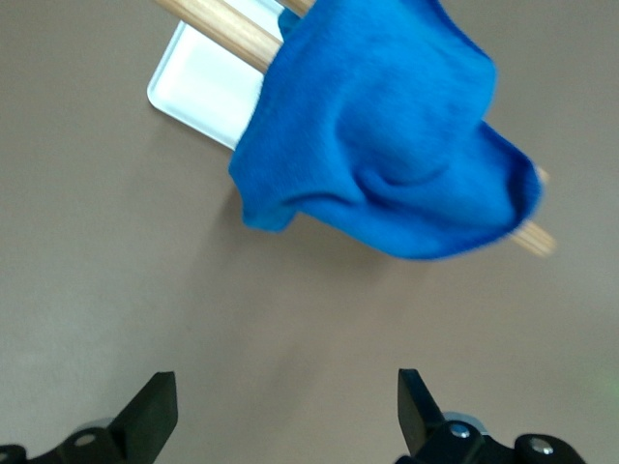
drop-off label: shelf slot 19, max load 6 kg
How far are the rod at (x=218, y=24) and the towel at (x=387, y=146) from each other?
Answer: 81 mm
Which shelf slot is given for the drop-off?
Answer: Slot 19
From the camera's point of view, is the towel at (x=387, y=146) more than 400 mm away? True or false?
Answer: false
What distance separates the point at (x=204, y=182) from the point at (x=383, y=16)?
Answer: 173 mm
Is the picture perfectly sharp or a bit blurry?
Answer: A bit blurry
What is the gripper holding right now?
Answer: Nothing, it's empty
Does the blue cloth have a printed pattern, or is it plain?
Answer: Plain, with no print
